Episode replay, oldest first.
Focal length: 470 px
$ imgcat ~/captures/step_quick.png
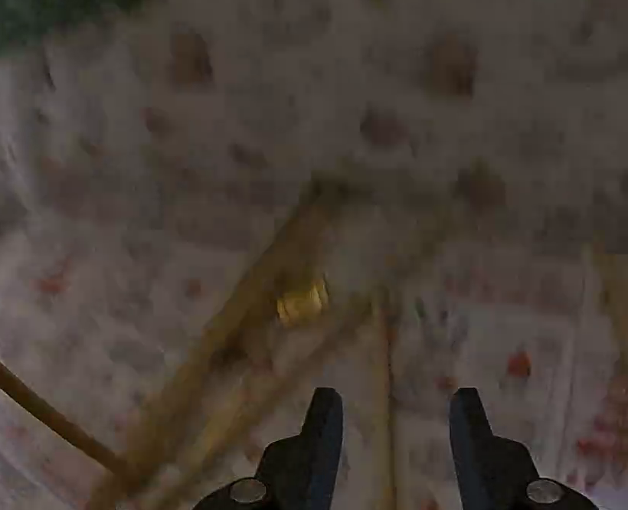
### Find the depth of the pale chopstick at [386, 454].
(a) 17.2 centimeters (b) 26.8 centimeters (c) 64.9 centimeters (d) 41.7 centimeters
(a) 17.2 centimeters

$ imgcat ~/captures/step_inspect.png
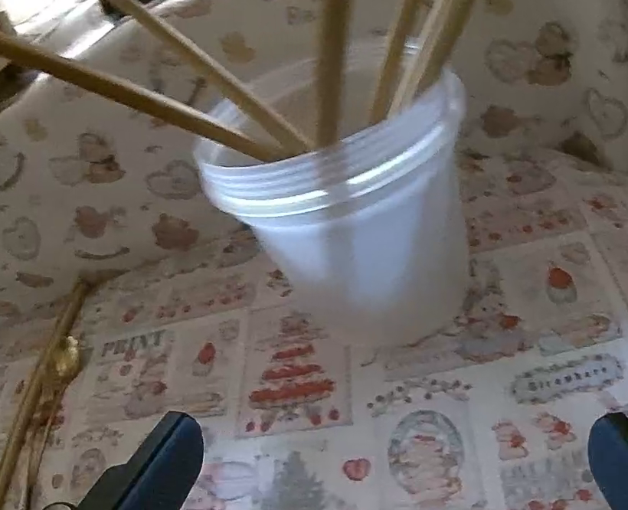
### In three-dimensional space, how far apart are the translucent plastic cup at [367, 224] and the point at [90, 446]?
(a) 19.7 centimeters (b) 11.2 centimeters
(a) 19.7 centimeters

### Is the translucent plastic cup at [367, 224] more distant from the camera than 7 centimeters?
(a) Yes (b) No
(a) Yes

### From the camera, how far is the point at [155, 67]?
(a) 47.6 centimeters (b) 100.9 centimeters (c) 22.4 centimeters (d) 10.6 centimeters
(c) 22.4 centimeters

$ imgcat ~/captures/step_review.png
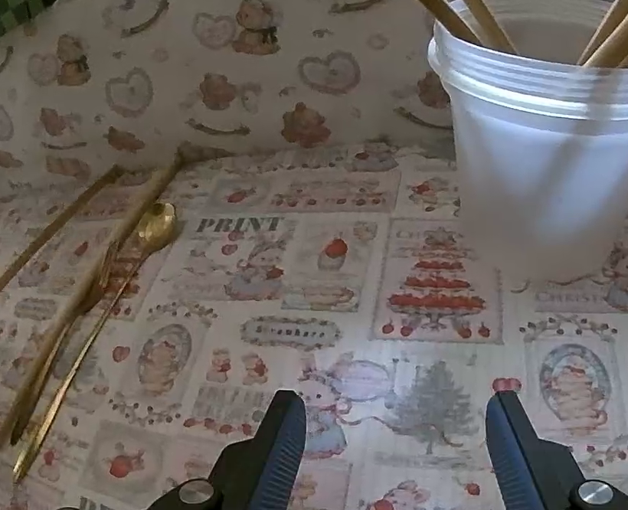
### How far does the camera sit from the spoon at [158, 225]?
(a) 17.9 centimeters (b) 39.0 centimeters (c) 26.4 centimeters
(c) 26.4 centimeters

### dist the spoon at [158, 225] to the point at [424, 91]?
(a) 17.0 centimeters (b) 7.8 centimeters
(a) 17.0 centimeters

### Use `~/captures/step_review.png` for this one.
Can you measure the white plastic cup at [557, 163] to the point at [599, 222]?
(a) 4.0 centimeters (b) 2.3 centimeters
(a) 4.0 centimeters

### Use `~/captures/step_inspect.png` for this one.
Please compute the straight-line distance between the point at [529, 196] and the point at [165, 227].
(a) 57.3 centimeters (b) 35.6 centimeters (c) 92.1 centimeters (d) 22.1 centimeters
(d) 22.1 centimeters

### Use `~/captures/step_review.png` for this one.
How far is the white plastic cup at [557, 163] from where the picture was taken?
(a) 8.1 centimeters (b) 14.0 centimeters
(b) 14.0 centimeters

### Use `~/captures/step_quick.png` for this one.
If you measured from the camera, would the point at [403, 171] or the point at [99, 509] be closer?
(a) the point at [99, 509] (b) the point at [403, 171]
(a) the point at [99, 509]

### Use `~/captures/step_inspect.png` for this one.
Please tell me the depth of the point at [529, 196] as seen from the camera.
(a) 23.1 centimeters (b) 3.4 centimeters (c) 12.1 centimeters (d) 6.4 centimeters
(a) 23.1 centimeters

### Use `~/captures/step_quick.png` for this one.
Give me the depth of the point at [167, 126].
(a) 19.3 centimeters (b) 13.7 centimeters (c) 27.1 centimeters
(c) 27.1 centimeters

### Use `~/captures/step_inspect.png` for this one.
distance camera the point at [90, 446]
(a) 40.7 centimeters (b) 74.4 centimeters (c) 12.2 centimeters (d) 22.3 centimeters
(d) 22.3 centimeters

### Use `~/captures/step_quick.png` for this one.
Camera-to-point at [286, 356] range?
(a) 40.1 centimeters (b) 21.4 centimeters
(b) 21.4 centimeters

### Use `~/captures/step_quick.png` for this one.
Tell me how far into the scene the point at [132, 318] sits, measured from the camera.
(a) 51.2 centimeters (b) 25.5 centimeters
(b) 25.5 centimeters

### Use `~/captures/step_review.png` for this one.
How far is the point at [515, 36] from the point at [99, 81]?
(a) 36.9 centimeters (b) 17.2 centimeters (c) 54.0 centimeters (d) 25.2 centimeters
(d) 25.2 centimeters

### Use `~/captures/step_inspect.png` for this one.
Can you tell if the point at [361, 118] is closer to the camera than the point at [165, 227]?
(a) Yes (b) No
(a) Yes

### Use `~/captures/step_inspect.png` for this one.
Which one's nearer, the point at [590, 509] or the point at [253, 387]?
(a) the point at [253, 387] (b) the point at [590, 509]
(b) the point at [590, 509]

